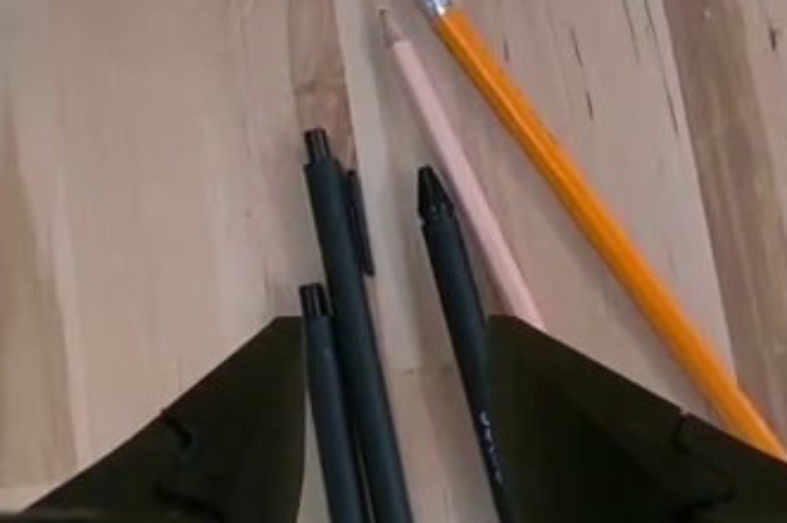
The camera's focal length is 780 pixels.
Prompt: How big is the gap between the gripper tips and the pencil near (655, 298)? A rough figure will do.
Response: approx. 114 mm

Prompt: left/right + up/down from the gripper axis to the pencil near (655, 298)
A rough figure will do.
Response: 72 mm to the right, then 34 mm down

